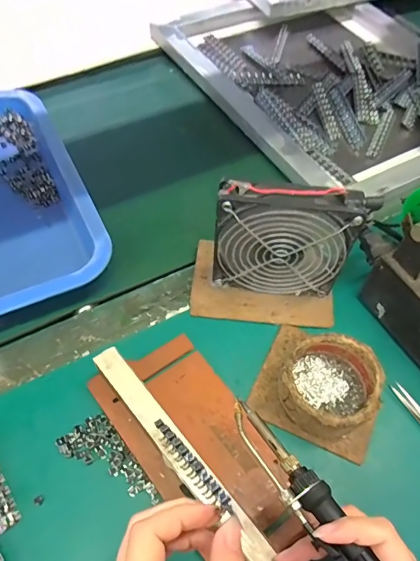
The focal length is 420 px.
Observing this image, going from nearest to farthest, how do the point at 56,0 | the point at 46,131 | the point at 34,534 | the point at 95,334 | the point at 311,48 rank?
the point at 34,534
the point at 95,334
the point at 46,131
the point at 311,48
the point at 56,0

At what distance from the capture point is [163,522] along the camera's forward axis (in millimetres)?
197

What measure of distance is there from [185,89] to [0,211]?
324mm

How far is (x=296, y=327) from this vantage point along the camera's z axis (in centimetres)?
41.6

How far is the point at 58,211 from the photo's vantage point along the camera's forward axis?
1.655ft

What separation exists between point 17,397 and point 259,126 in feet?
1.436

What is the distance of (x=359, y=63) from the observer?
683 mm

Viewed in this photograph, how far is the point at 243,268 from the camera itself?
41.0cm

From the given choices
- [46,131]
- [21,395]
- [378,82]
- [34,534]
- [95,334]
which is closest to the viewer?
[34,534]

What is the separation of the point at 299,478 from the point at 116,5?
0.863 metres

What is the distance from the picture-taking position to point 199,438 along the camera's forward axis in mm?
343

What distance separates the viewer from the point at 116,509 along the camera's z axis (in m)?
0.312

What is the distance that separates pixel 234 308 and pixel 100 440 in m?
0.179

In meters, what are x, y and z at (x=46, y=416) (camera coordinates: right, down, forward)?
(-0.142, 0.119, 0.356)

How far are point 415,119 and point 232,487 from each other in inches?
21.69

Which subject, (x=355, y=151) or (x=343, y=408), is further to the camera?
(x=355, y=151)

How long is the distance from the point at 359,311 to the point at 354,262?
2.00 inches

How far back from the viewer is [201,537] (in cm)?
22.2

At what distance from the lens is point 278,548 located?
0.292 metres

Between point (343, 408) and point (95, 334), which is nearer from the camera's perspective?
point (343, 408)

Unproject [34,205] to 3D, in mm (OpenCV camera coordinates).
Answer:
(-203, -84, 508)

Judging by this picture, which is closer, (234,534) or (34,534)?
(234,534)

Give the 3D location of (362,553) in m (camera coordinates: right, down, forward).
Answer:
(0.095, 0.168, 0.241)
